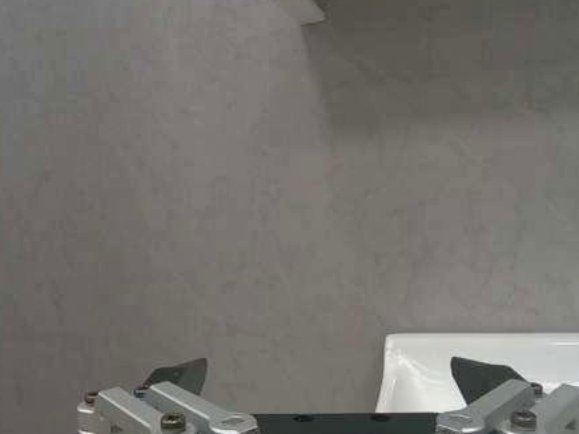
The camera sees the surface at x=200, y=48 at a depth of 614 mm.
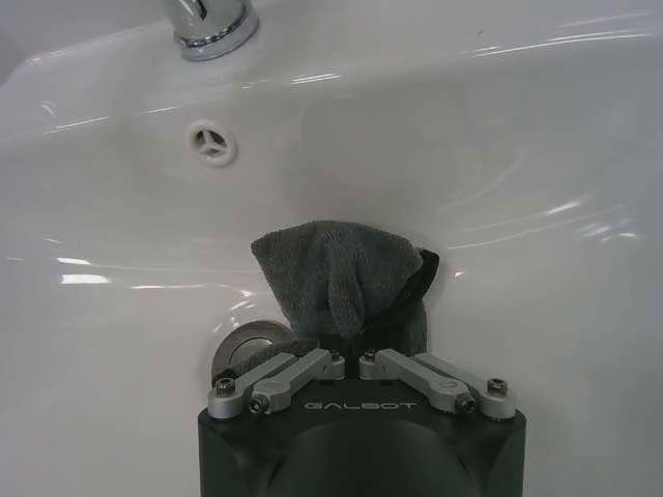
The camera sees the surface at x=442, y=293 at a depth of 246 mm.
